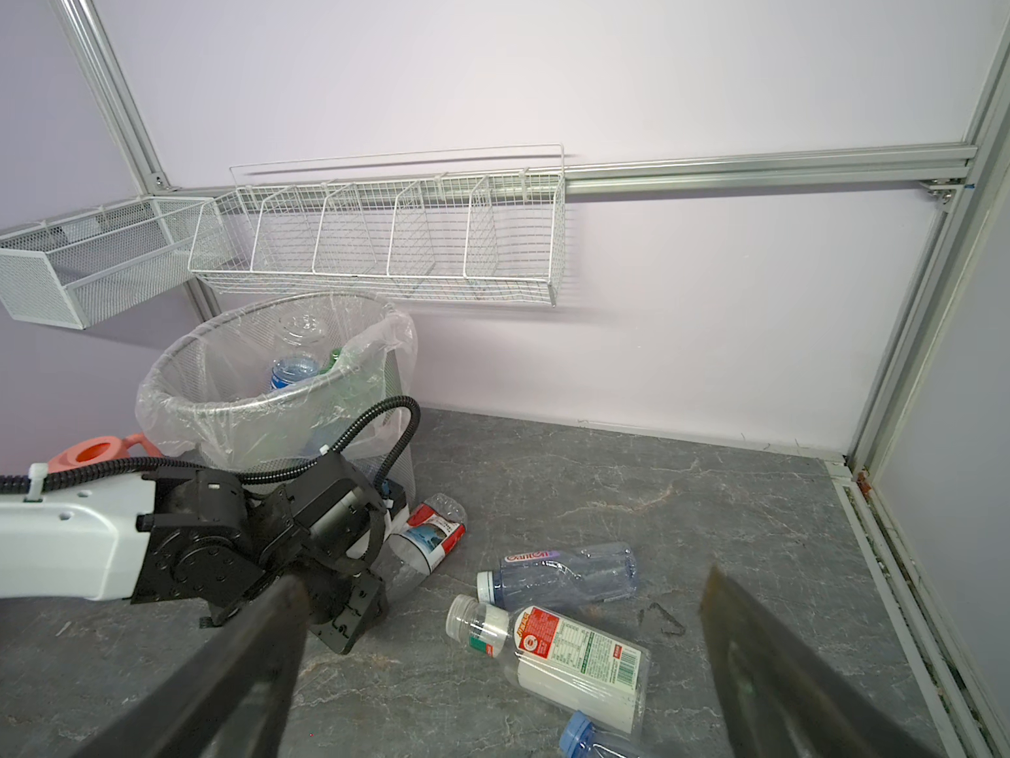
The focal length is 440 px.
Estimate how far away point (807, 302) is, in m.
0.603
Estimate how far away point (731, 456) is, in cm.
68.3
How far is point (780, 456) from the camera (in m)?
0.674
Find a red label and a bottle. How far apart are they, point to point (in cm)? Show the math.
Red label: at (537, 628), depth ≈ 43.4 cm
Bottle: at (576, 666), depth ≈ 40.3 cm
Gap in the image plane ≈ 3.6 cm
Depth gap = 43.4 - 40.3 = 3.1 cm
Total distance = √(gap in the image plane² + depth gap²) = √(3.6² + 3.1²) = 4.8 cm
